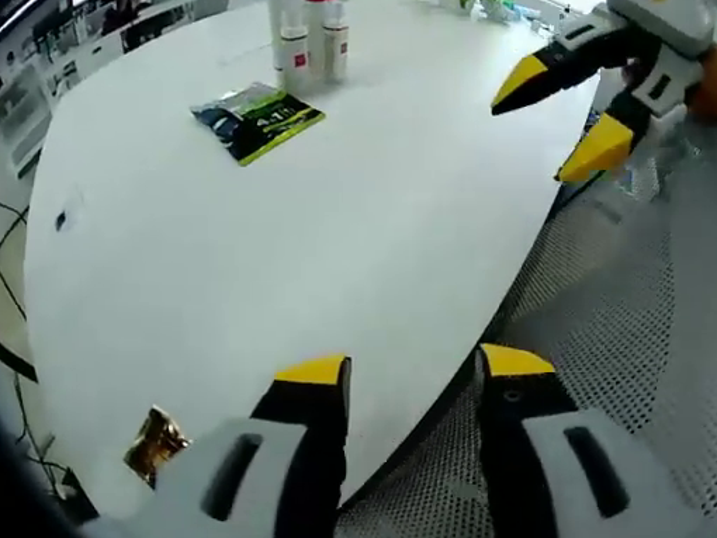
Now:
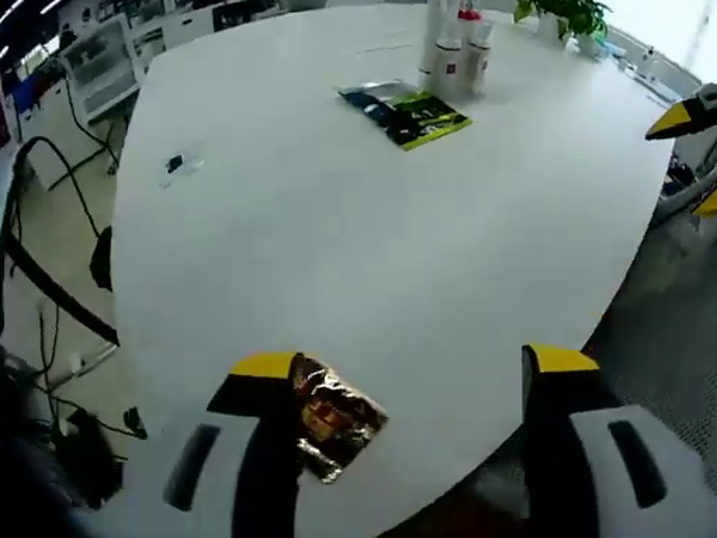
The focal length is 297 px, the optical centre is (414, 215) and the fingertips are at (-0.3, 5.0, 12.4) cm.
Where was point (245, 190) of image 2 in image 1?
[108, 237]
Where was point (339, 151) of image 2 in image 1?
[184, 179]
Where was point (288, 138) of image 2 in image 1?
[145, 173]
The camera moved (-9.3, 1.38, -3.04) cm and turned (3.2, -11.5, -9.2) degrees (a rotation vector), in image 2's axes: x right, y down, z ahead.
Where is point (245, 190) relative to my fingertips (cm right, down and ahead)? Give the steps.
Match in image 1: (108, 237)
Lens distortion: too large to triangulate
Depth ≈ 24.8 cm
Right of the camera ≈ -16.0 cm
Down from the camera ≈ -2.3 cm
Offset = (right, down, depth) - fingertips = (-16.0, -2.3, 24.8) - (-0.3, 5.0, 12.4) = (-15.7, -7.3, 12.4) cm
If I closed now, would that point be between the fingertips? no
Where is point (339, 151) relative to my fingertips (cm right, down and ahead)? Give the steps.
Match in image 1: (184, 179)
Lens distortion: too large to triangulate
Depth ≈ 29.8 cm
Right of the camera ≈ -7.8 cm
Down from the camera ≈ -6.7 cm
Offset = (right, down, depth) - fingertips = (-7.8, -6.7, 29.8) - (-0.3, 5.0, 12.4) = (-7.5, -11.7, 17.4) cm
If I closed now, would that point be between the fingertips? no
